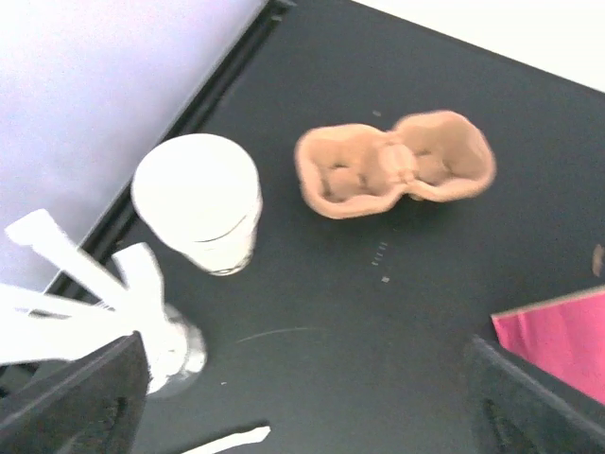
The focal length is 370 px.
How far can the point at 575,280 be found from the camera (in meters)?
0.415

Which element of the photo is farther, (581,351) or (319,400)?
(319,400)

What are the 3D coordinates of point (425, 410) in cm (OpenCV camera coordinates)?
(11.8, 17.5, 35.4)

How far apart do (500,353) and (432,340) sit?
0.327m

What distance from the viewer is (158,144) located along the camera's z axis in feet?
1.654

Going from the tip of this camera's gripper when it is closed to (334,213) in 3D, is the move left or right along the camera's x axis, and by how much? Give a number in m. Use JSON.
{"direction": "right", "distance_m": 0.030}

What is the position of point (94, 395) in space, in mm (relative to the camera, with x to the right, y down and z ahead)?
(-39, 31, 69)

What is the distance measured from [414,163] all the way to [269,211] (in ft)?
0.559

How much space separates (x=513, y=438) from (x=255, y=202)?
0.758ft

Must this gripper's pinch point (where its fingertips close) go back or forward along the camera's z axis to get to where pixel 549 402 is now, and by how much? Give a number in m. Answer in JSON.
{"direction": "back", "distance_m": 0.035}

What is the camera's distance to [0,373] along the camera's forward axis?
1.211ft

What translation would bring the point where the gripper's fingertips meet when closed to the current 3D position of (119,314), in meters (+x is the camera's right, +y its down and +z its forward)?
(-0.121, 0.022, 0.145)

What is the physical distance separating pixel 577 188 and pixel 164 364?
1.689 ft

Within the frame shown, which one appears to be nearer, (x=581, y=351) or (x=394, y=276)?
(x=581, y=351)

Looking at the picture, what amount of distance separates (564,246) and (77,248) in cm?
57.4

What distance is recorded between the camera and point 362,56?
1.771 feet

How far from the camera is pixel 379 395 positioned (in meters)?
0.358

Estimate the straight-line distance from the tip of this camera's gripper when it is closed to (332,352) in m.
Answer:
0.291

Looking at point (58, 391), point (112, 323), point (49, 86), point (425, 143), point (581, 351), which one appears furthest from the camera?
point (425, 143)

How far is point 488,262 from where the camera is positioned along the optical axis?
1.375ft

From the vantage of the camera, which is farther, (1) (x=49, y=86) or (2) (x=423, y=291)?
(2) (x=423, y=291)

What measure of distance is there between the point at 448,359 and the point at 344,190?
21.0 cm

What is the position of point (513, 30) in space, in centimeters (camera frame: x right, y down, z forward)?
(31.1, -29.4, 54.2)

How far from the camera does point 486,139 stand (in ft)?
1.607

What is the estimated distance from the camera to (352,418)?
349mm

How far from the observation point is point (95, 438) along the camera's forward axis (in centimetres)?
7.8

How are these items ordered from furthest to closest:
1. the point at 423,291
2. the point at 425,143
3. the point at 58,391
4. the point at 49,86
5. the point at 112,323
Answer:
the point at 425,143
the point at 423,291
the point at 49,86
the point at 112,323
the point at 58,391
